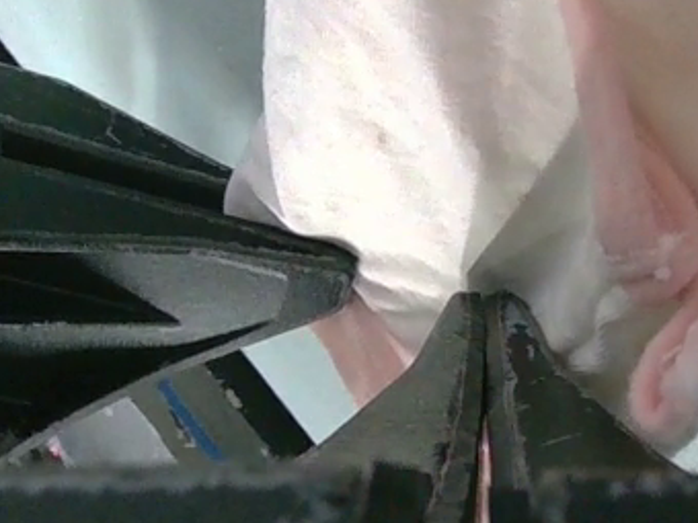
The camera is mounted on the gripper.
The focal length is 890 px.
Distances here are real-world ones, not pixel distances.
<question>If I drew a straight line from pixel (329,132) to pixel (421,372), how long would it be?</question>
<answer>approx. 4.9 centimetres</answer>
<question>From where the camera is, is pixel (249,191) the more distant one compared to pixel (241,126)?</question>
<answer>no</answer>
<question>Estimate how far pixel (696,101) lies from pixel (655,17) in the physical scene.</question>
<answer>approx. 1.0 centimetres</answer>
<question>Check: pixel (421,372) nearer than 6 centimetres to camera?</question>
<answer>no</answer>
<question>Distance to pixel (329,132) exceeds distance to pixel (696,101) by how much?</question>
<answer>approx. 4.6 centimetres</answer>
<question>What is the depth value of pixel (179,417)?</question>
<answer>approx. 37.2 centimetres</answer>
